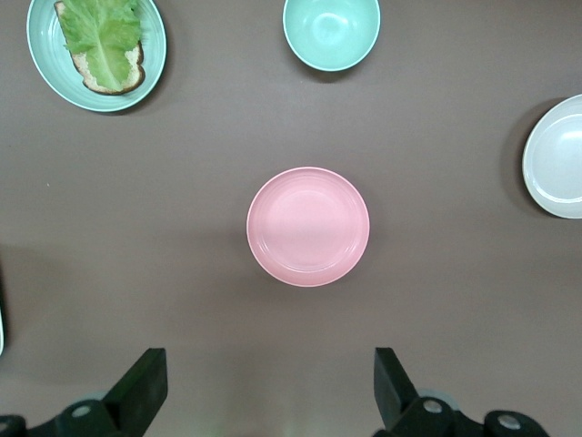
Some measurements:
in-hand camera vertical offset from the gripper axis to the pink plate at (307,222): Up by 2.5 cm.
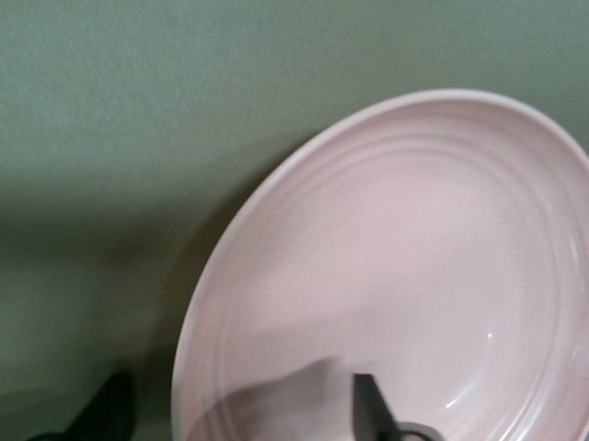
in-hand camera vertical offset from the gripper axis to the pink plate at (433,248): Up by 5.2 cm.
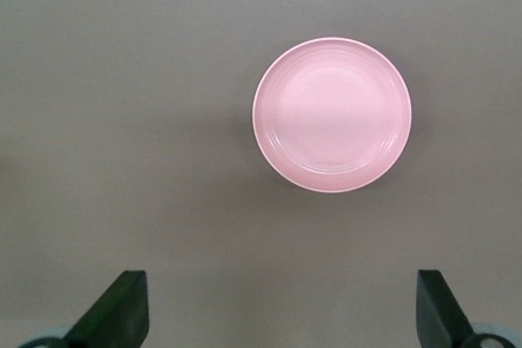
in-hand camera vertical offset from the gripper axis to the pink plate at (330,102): Up by 3.3 cm.
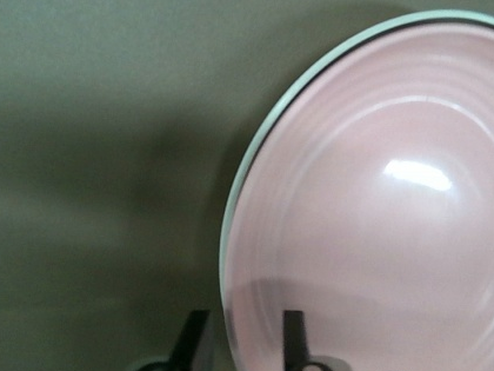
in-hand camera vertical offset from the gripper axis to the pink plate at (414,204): Up by 4.0 cm.
